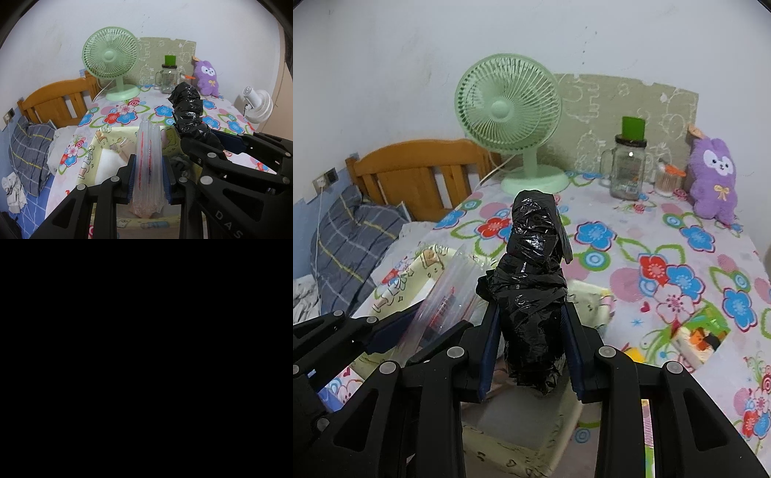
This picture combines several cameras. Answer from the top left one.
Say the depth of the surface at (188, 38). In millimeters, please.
~447 mm.
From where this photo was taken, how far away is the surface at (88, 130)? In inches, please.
~13.4 in.
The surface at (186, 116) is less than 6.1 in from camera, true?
Yes.
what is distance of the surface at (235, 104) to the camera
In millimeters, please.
~728 mm.
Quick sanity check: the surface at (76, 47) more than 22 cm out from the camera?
Yes.
